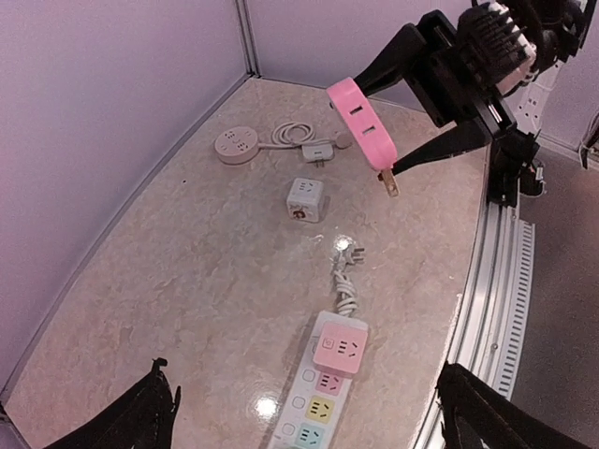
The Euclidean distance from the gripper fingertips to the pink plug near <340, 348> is 12.8 in.
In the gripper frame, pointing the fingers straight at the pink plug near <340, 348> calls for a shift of 2.0 in right and 9.0 in down.
